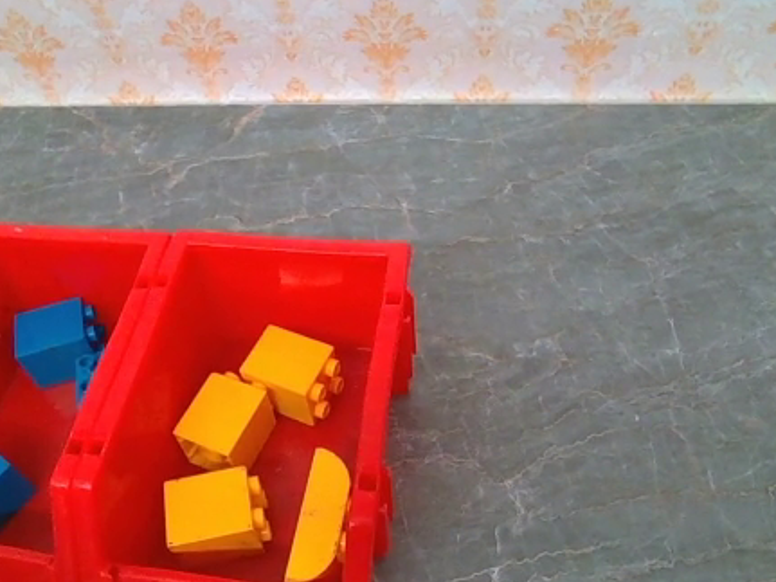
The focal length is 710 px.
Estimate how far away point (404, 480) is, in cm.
34.9
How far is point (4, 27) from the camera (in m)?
0.543
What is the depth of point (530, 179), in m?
0.456
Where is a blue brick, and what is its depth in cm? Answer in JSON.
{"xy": [56, 334], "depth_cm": 38.2}
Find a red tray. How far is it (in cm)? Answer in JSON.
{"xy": [224, 287], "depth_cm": 36.2}
